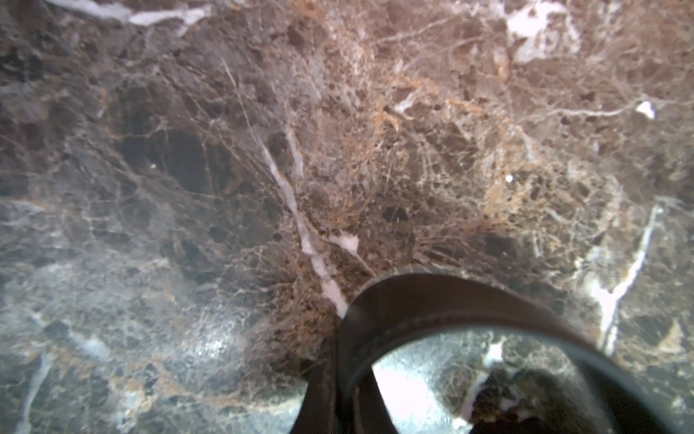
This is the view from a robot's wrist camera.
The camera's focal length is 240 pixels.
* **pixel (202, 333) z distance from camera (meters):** 0.090
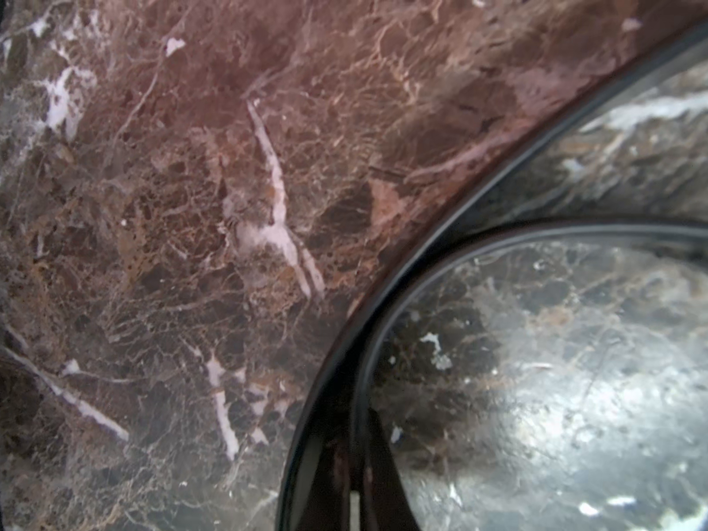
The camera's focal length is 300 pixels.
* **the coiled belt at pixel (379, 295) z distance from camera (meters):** 0.095
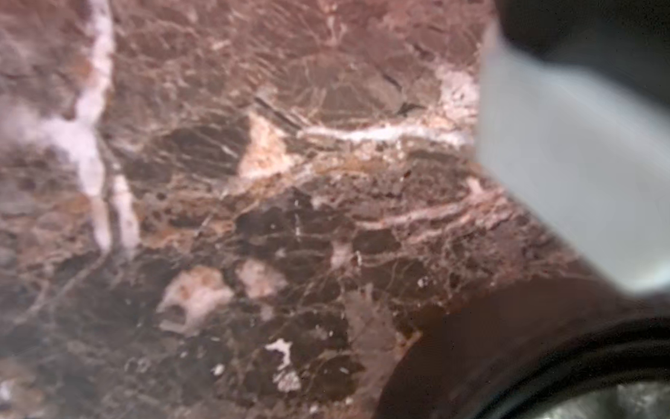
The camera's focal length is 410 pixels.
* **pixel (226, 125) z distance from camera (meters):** 0.101
